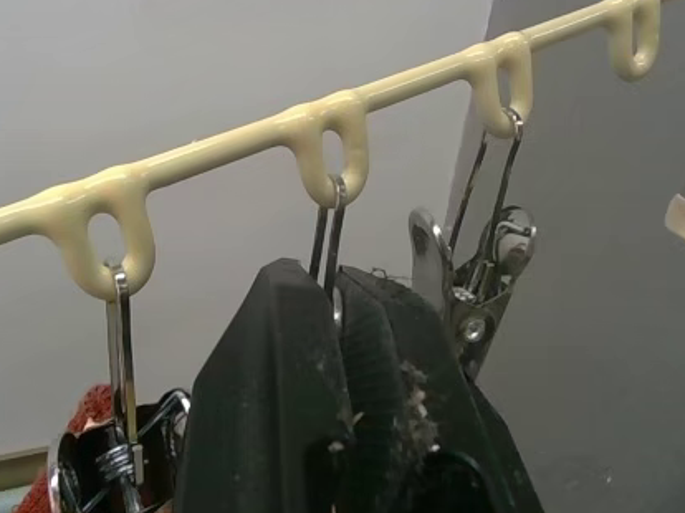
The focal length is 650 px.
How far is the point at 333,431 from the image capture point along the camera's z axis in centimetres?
6.5

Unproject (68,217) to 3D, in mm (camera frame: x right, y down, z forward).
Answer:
(-41, -6, 93)

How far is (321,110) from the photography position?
0.113 meters

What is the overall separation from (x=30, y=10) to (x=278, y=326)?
0.744m

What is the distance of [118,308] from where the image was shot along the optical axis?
0.337 ft

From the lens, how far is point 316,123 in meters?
0.112

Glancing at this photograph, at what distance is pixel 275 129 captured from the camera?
4.28 inches

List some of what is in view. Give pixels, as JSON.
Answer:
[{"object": "metal clip", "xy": [321, 229]}]

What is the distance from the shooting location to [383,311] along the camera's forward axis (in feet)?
0.272

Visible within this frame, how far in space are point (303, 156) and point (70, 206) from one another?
0.040 m

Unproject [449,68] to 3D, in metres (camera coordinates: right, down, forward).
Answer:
(0.020, -0.036, 0.127)

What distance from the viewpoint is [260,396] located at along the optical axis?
0.067 m

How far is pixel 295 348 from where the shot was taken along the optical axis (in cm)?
7.2

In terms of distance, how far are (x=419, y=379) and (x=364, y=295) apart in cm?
1.7
